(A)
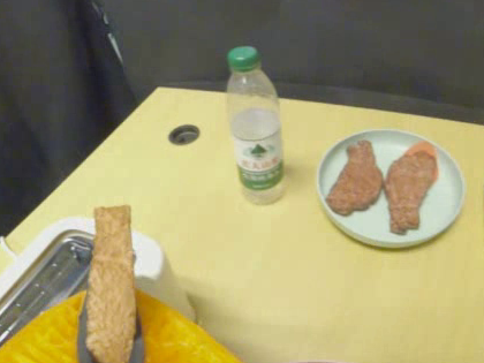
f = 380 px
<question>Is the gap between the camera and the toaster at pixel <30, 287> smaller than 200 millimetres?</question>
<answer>no</answer>
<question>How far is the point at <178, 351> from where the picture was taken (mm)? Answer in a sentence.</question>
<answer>The z-distance from the camera to the point at <178, 351> is 103 millimetres.</answer>
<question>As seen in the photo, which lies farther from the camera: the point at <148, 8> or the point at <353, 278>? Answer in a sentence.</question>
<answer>As for the point at <148, 8> and the point at <353, 278>, the farther away is the point at <148, 8>.</answer>
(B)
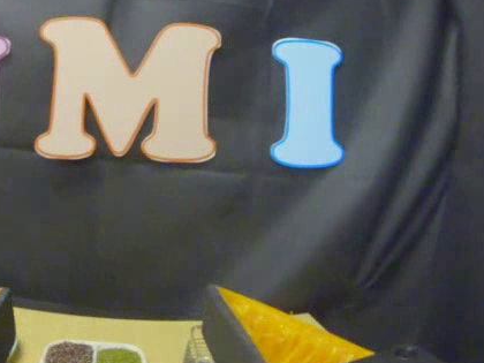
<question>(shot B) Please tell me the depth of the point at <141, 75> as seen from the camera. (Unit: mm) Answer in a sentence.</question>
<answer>Looking through the camera, the point at <141, 75> is about 584 millimetres away.</answer>
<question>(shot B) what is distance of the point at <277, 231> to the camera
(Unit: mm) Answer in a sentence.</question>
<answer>The scene depth at the point at <277, 231> is 722 millimetres.</answer>
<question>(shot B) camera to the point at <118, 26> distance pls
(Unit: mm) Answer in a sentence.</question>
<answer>The point at <118, 26> has a depth from the camera of 553 millimetres.</answer>
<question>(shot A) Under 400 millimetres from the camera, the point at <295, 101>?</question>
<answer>no</answer>
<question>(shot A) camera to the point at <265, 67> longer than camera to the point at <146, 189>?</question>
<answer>yes</answer>
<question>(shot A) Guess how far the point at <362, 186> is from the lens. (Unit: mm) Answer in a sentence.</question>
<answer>The point at <362, 186> is at a depth of 461 millimetres.</answer>
